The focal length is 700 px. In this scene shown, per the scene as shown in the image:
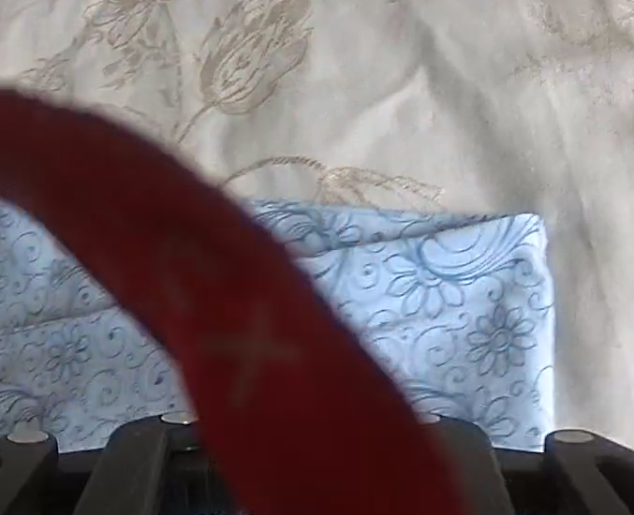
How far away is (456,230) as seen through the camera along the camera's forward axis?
0.680 feet

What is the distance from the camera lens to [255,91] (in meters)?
0.26

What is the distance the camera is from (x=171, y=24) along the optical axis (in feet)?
0.96

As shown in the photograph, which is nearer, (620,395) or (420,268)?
(620,395)

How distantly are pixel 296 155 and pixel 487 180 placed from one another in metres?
0.07

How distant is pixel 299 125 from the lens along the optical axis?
24.6cm

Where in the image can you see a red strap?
(248, 345)

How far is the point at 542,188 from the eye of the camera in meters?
0.21

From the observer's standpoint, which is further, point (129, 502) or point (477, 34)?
point (477, 34)

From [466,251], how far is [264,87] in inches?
4.13

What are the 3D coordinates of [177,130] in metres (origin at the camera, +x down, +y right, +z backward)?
(-0.050, -0.055, -0.267)

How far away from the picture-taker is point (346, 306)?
208 millimetres

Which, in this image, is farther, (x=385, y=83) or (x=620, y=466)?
(x=385, y=83)

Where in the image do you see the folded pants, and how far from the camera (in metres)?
[435,307], 0.200 metres

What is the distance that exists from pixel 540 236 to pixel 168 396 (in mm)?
124

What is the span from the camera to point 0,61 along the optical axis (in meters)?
0.33

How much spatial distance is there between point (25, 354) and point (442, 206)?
0.16 metres

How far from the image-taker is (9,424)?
0.23 metres

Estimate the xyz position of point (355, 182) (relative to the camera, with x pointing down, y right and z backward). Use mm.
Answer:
(-25, 13, -230)
